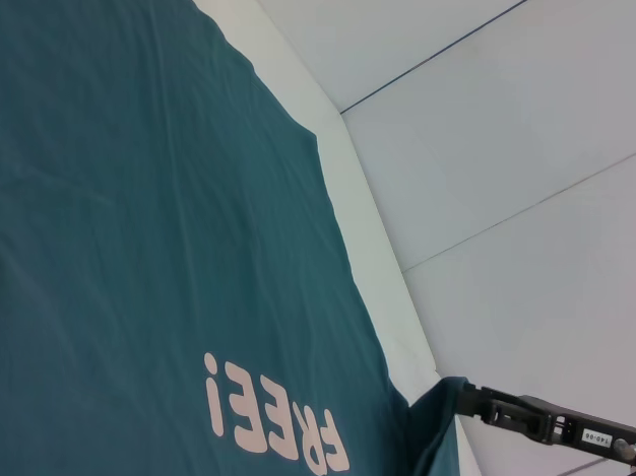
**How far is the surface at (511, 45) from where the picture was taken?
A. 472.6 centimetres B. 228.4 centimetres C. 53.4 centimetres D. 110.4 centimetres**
D

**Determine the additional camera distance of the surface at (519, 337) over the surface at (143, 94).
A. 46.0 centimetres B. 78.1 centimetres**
A

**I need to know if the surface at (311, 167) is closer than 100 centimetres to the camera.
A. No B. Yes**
B

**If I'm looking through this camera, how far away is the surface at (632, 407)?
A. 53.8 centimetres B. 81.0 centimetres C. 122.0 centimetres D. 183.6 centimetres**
B

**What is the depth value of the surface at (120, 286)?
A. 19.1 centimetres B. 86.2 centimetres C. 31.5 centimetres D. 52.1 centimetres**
C

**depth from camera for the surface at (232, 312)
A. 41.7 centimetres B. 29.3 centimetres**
A

